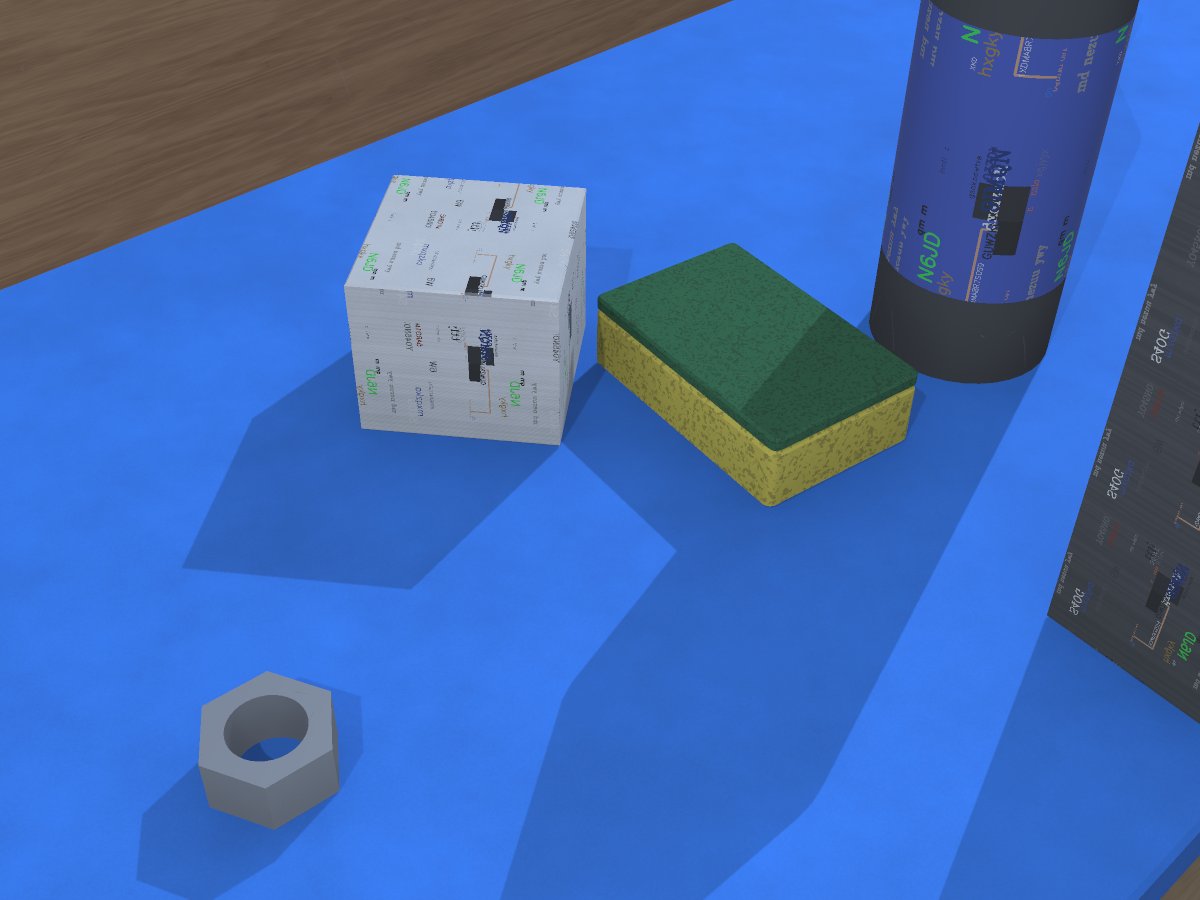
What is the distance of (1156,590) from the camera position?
17.79 inches

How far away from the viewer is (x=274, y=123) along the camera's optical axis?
2.978 ft

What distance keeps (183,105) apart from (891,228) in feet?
1.54

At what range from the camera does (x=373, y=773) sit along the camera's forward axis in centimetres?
44.3

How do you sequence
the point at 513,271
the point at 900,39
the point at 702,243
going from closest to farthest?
the point at 513,271 < the point at 702,243 < the point at 900,39

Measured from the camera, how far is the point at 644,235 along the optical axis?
678 millimetres

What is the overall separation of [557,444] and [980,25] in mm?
216

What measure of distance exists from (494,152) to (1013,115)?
299 mm

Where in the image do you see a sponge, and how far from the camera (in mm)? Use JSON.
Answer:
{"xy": [754, 371], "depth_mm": 543}

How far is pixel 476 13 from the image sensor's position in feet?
3.21

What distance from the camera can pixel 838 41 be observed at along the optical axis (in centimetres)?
84.0

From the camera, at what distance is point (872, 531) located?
52.7 cm

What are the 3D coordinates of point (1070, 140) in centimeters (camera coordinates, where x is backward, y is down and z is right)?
(-52.6, -11.3, 17.1)

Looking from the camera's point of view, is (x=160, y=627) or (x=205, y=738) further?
(x=160, y=627)

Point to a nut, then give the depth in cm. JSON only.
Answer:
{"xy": [260, 721], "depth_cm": 44.6}

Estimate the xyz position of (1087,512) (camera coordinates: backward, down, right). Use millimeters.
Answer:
(-461, 20, 155)

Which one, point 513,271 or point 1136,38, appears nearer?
point 513,271

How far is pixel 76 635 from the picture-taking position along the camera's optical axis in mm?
484

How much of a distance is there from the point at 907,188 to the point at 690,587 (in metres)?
0.18
